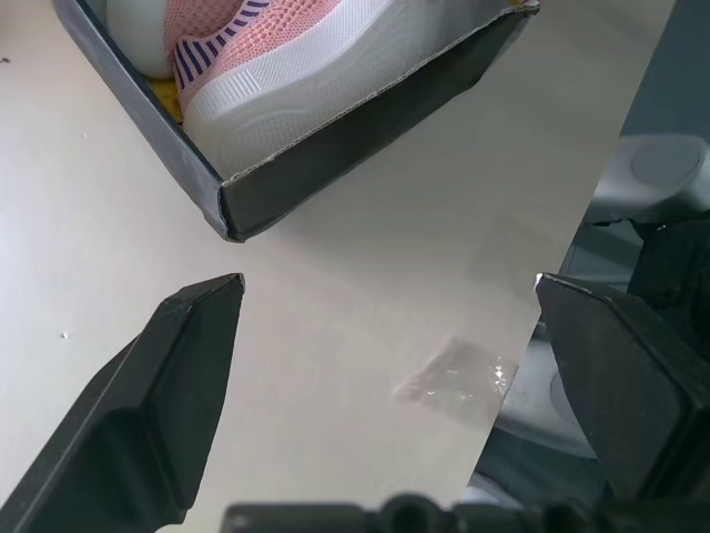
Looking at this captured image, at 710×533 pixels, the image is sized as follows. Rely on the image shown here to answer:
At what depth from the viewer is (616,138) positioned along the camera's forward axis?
28.4 centimetres

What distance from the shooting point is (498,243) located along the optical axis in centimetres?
26.1

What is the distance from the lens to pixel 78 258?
231mm

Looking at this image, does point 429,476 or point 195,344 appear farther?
point 429,476

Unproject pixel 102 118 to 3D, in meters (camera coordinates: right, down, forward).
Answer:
(-0.143, -0.084, 0.244)

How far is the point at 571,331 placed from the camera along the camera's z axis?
0.09 metres

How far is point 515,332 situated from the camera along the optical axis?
0.25m

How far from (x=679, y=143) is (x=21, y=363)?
0.54 meters

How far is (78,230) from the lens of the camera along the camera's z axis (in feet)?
0.76

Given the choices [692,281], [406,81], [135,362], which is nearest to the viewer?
[135,362]

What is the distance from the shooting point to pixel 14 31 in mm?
247

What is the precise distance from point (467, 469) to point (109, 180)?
0.25 metres

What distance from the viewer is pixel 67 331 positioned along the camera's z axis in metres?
0.22

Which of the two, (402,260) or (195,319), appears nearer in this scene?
(195,319)

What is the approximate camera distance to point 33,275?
0.744 ft

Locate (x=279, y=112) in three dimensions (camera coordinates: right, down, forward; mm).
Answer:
(-31, -64, 179)

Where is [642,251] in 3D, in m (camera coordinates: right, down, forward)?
(0.279, -0.016, 0.421)

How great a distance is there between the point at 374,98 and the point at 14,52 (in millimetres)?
223

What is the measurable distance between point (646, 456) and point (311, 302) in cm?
18.9

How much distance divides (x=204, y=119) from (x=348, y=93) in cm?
6.1

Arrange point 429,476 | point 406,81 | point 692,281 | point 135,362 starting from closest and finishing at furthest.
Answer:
point 135,362 → point 406,81 → point 429,476 → point 692,281

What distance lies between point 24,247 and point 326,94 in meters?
0.18

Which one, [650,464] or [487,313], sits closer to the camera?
[650,464]
